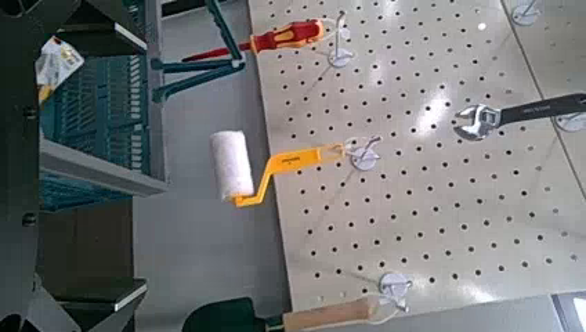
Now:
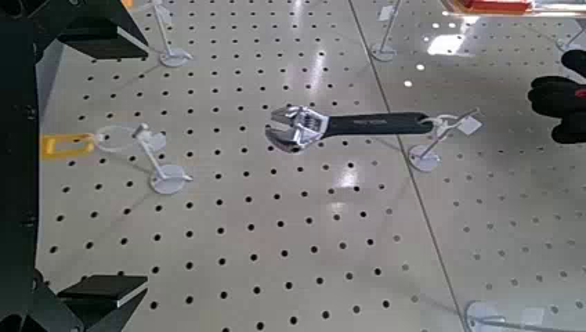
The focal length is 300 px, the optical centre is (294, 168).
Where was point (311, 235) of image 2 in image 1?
[476, 191]
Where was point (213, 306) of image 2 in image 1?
[414, 242]
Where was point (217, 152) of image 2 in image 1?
[393, 134]
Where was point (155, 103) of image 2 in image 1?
[337, 100]
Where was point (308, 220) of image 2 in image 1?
[472, 180]
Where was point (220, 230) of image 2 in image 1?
[408, 192]
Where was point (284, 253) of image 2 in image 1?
[456, 205]
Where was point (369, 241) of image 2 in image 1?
[523, 192]
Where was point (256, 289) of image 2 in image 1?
[441, 230]
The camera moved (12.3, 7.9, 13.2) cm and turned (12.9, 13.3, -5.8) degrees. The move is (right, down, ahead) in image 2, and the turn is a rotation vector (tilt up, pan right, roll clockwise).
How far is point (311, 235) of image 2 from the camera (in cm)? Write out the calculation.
Match in image 1: (476, 191)
Lens distortion: small
Corrected for the turn = (476, 191) rotated by (-12.9, -13.3, 5.8) degrees = (391, 270)
Disparity in x = 391 − 311 = 80 px
Pixels from centre = 391 − 294 = 97 px
Depth = (focal length × move right − pixels from centre × move ahead) ÷ disparity = (300 × 12.3 − 97 × 13.2) ÷ 80 = (3690 − 1280.4) ÷ 80 = 2409.6 ÷ 80 = 30.1 cm
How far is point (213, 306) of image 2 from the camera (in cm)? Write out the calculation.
Match in image 1: (414, 242)
Lens distortion: small
Corrected for the turn = (414, 242) rotated by (-12.9, -13.3, 5.8) degrees = (334, 321)
Disparity in x = 334 − 213 = 121 px
Pixels from centre = 334 − 294 = 40 px
Depth = (focal length × move right − pixels from centre × move ahead) ÷ disparity = (300 × 12.3 − 40 × 13.2) ÷ 121 = (3690 − 528) ÷ 121 = 3162 ÷ 121 = 26.1 cm
